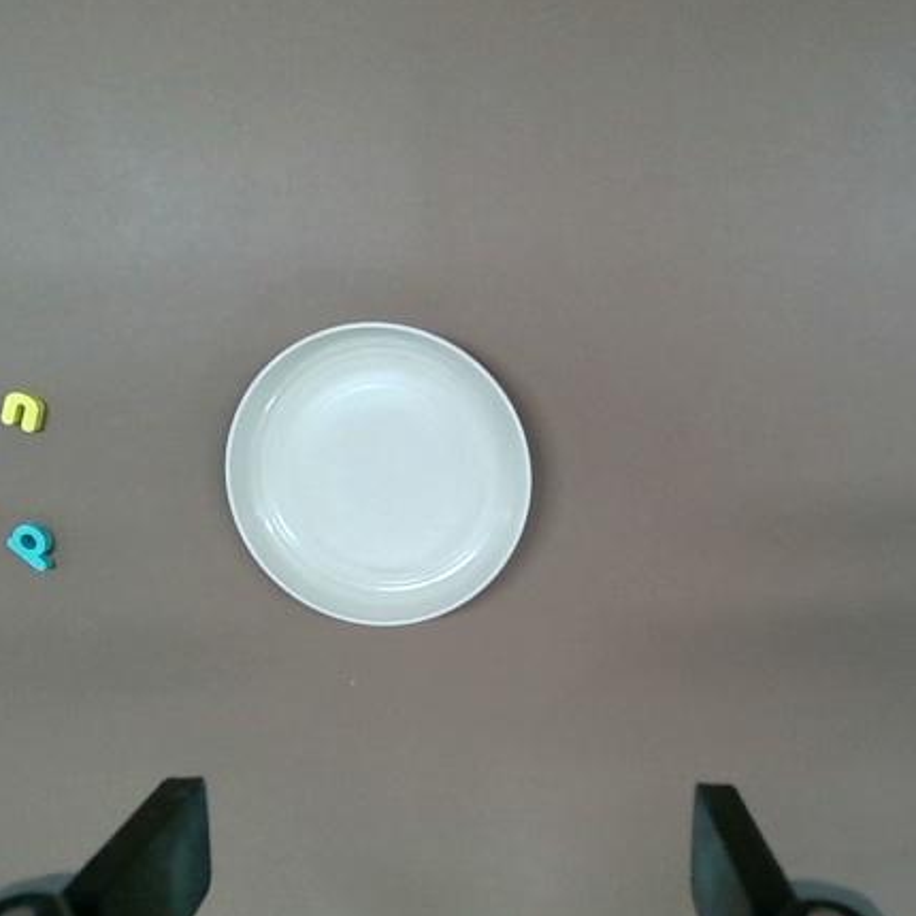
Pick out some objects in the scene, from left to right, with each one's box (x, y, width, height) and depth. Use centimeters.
- yellow letter: [0, 392, 47, 40], 55.2 cm
- blue letter: [6, 522, 49, 49], 57.7 cm
- white plate: [226, 324, 304, 302], 55.0 cm

